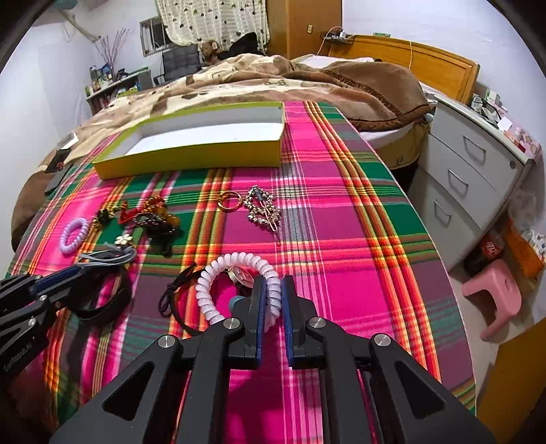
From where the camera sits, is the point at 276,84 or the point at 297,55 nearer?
the point at 276,84

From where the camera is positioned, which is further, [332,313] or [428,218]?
[428,218]

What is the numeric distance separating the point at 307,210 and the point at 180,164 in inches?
6.21

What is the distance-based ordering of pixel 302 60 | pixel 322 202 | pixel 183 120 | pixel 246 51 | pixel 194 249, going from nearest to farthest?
pixel 194 249
pixel 322 202
pixel 183 120
pixel 302 60
pixel 246 51

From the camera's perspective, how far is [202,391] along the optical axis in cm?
4.4

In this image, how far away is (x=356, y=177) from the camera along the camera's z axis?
207mm

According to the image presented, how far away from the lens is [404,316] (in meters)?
0.112

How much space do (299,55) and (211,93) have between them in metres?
1.400

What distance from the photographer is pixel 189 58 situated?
1669 millimetres

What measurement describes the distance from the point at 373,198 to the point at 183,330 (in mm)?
195

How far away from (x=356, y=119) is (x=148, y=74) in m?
2.533

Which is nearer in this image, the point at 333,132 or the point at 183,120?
the point at 333,132

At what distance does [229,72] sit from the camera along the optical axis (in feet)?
3.371

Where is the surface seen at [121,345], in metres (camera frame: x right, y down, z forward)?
(-0.103, 0.080, 0.101)

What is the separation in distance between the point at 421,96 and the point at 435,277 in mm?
778

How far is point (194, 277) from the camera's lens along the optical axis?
0.138m

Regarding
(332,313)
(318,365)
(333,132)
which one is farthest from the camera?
(333,132)

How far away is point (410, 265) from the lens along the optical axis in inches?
5.34

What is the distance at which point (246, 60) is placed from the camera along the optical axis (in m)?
1.060

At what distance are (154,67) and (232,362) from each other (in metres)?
2.928

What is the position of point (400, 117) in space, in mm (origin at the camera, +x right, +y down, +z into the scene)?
(432, -373, 532)

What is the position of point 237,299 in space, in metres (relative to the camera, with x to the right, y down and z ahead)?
(-0.021, 0.043, 0.124)

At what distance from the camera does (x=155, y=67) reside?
1674 millimetres
